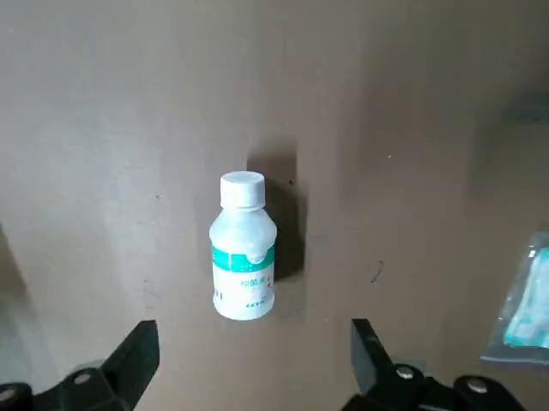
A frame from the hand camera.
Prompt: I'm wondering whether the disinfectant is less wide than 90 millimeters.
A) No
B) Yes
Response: B

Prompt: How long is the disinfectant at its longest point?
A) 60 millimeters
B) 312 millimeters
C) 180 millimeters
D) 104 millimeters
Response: D

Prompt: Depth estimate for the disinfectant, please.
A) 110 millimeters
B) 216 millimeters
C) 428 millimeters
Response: B

